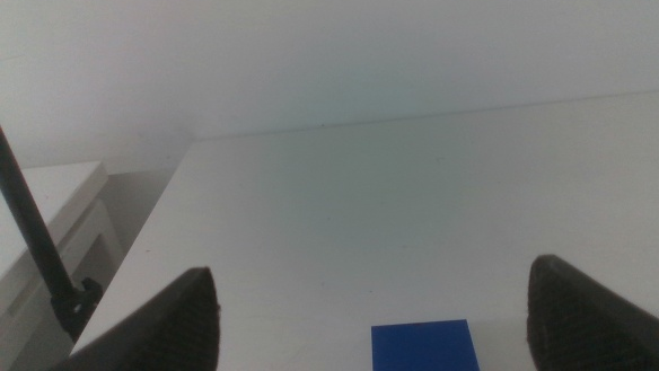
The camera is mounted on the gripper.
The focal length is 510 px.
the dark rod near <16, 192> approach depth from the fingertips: 29.6 centimetres.
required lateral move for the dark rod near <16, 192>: Left.
